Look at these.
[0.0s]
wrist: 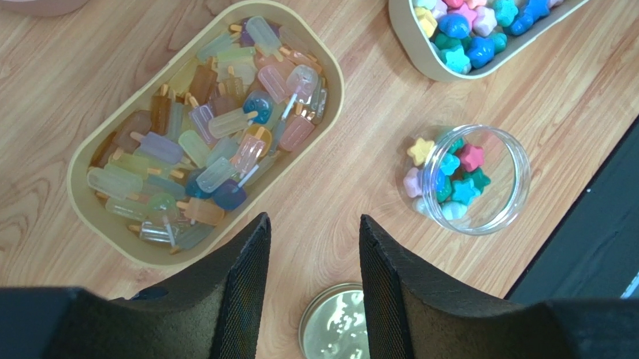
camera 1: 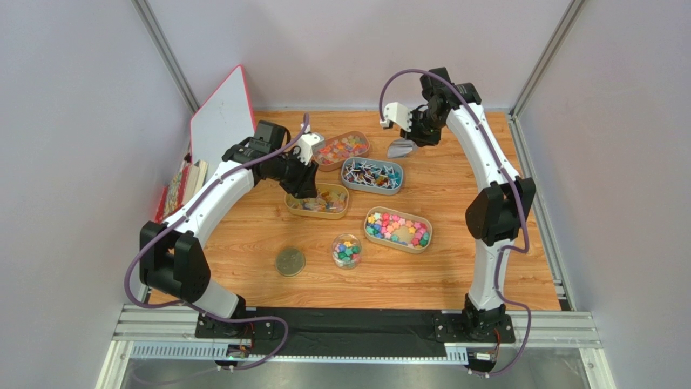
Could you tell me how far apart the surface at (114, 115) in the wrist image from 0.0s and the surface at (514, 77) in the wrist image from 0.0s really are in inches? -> 12.9 inches
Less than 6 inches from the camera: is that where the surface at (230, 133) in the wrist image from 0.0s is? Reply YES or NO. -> NO
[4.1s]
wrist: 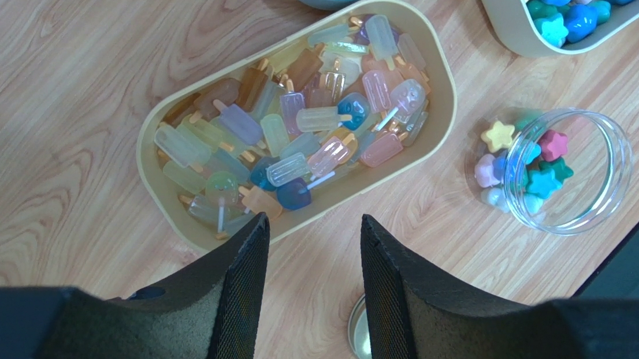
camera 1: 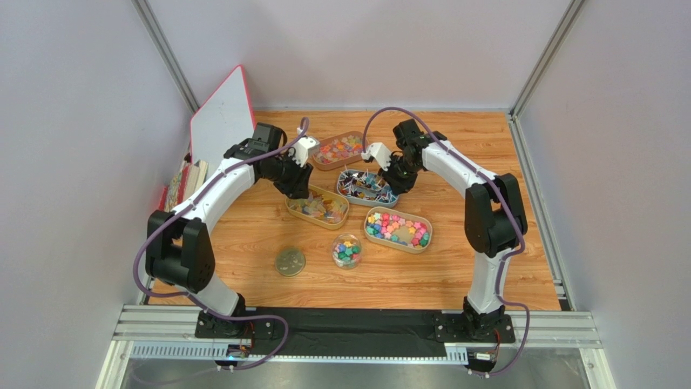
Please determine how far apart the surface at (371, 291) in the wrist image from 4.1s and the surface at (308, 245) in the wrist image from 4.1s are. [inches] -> 6.7 inches
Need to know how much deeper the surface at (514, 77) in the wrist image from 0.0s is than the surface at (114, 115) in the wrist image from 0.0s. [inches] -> 4.5 inches
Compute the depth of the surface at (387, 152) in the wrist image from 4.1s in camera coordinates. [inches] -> 10.1 inches
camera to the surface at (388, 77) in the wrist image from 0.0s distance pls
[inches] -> 12.3 inches
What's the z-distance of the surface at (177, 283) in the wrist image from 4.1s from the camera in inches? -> 3.2 inches
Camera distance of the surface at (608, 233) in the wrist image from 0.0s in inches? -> 15.4 inches
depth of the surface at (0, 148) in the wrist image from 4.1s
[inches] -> 9.0 inches
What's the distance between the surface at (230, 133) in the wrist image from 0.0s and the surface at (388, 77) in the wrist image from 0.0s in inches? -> 5.5 inches
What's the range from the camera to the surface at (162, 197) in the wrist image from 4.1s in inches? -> 8.5 inches
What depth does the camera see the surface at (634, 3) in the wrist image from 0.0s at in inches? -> 14.3 inches
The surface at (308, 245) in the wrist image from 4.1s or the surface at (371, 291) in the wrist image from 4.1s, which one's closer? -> the surface at (371, 291) in the wrist image from 4.1s
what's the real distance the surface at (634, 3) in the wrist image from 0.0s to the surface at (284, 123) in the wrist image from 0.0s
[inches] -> 14.4 inches
